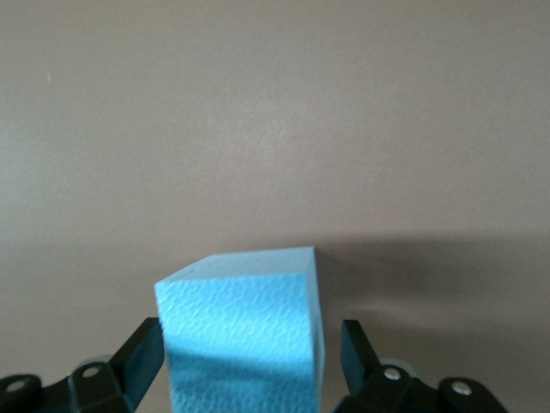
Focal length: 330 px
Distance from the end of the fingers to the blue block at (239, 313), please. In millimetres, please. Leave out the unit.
40
